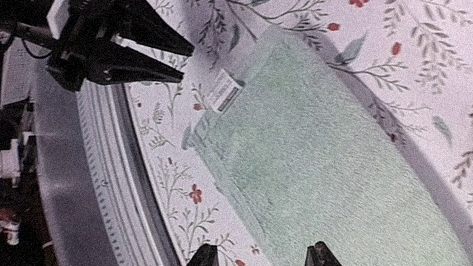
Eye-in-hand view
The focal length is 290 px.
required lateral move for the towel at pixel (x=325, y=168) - Right.
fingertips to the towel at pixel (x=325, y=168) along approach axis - 8.9 cm.
